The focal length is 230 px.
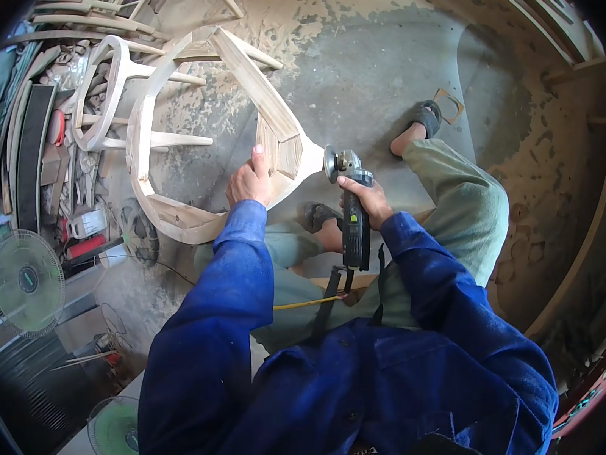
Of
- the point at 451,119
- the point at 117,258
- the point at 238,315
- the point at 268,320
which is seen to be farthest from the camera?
the point at 117,258

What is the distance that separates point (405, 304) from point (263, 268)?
0.279 m

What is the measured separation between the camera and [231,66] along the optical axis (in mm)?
381

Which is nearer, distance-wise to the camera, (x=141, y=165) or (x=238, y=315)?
(x=238, y=315)

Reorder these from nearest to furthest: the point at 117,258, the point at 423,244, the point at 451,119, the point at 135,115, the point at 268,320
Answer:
the point at 268,320 → the point at 423,244 → the point at 135,115 → the point at 451,119 → the point at 117,258

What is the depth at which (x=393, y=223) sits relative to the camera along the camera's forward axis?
0.415 m

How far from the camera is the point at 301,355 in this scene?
0.707ft

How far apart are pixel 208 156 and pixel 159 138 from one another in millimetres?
338

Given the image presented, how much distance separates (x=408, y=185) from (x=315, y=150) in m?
0.466

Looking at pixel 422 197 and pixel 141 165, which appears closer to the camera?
pixel 141 165

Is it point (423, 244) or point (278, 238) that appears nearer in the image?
point (423, 244)

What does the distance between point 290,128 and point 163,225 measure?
0.409m

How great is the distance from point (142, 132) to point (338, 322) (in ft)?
2.235

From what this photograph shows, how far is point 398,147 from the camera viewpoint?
0.686 metres

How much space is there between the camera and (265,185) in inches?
15.95

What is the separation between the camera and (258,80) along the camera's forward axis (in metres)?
0.378

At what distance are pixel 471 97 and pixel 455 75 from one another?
10.1cm

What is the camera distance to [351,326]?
389 mm

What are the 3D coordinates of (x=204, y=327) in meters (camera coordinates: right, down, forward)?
(-0.117, 0.117, 0.239)

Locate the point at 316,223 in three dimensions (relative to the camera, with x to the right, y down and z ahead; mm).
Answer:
(51, -16, 861)

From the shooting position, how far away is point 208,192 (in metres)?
0.994

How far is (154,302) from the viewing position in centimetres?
133.4

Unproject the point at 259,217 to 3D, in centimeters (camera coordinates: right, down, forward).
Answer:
(-7.5, -1.8, 39.7)
